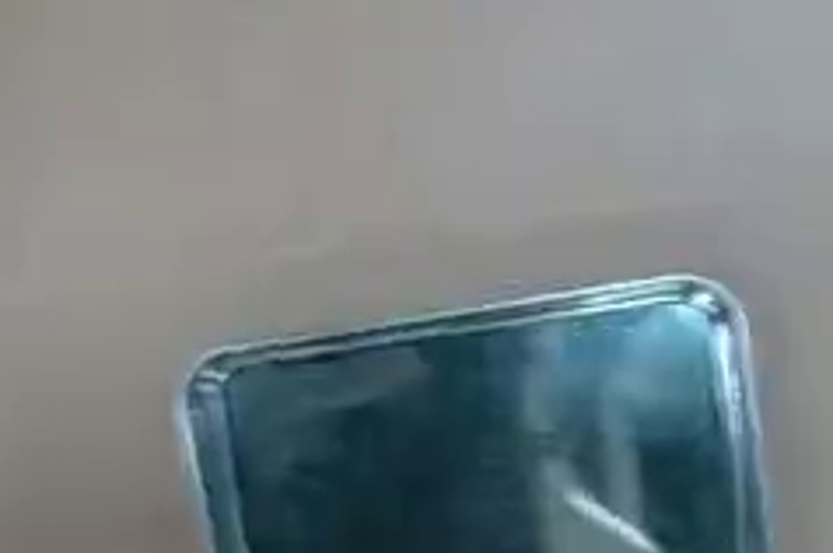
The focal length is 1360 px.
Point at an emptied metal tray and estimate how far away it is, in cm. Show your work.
Pixel: (491, 516)
Opposite edges: (214, 550), (760, 486)
Apparent size = √((760 - 214)² + (550 - 486)²) = 550 px
Physical size ≈ 26.1 cm
Depth = focal length × physical size / apparent size = 1360 × 26.1 / 550 = 64.5 cm
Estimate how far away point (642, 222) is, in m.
0.618
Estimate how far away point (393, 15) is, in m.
0.615
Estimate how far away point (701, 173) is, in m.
0.611
